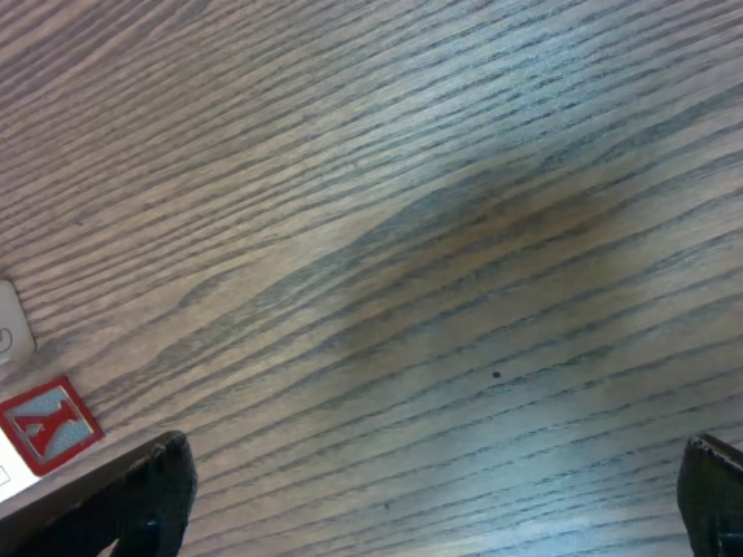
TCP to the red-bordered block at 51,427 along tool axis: 3 in.
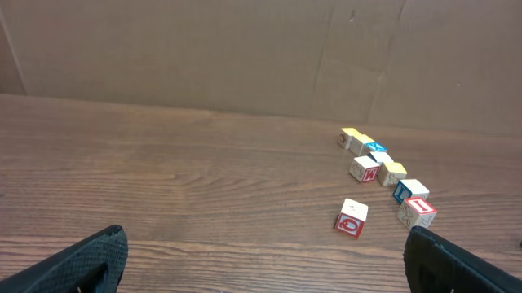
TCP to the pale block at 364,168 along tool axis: 11 in.
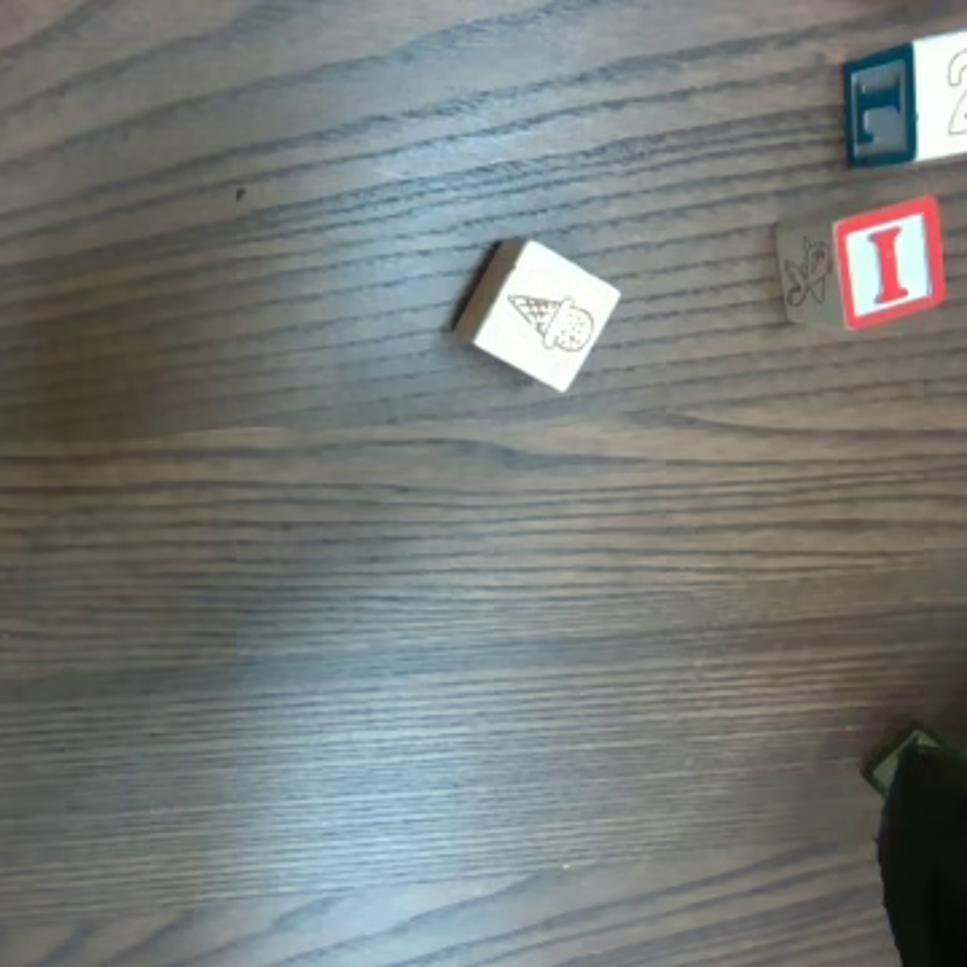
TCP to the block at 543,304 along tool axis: 6 in.
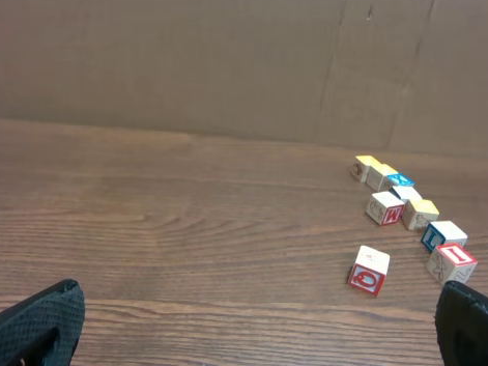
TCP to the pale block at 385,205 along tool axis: 11 in.
